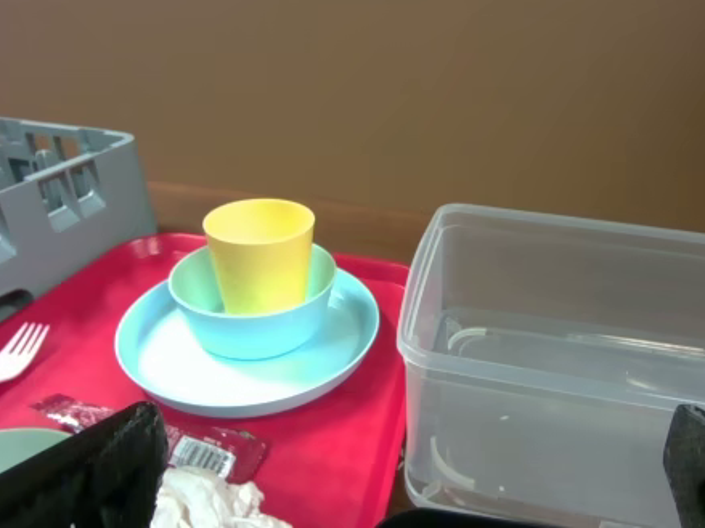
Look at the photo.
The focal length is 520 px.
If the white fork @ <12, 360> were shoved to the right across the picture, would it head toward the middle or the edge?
the middle

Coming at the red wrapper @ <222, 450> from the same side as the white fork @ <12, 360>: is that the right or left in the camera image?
left

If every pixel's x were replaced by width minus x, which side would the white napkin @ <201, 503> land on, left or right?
right

